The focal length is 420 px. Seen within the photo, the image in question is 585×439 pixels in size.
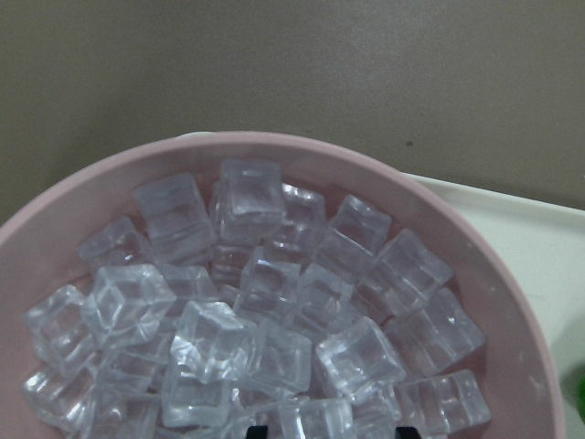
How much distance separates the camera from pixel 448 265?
0.495 feet

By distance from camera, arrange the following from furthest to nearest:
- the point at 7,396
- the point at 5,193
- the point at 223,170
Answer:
the point at 5,193 > the point at 7,396 > the point at 223,170

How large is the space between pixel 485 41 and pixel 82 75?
0.710 ft

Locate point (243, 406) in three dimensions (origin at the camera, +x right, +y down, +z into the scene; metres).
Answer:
(-0.020, 0.074, 0.165)

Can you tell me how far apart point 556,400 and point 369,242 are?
0.252 ft

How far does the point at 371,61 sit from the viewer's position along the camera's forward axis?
228 mm

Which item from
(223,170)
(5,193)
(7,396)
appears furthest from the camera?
(5,193)

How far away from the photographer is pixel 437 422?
0.164 m

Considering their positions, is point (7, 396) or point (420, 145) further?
point (420, 145)

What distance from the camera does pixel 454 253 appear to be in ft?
0.471

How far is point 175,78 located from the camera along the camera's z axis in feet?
0.732

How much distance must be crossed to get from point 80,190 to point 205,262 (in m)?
0.056

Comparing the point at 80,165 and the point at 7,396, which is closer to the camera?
the point at 7,396

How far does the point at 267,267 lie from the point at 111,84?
0.439 ft

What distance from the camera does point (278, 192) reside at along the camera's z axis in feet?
0.487

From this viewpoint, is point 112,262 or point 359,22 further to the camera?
point 359,22

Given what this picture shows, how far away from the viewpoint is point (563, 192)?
9.15 inches

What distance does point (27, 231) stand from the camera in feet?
0.430

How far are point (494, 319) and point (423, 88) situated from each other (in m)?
0.134

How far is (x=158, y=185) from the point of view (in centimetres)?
14.6

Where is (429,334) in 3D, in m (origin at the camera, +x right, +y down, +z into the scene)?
(0.052, 0.044, 0.161)

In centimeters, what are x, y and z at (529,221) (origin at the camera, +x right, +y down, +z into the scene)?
(12.9, 0.2, 23.0)

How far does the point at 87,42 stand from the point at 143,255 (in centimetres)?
13.0
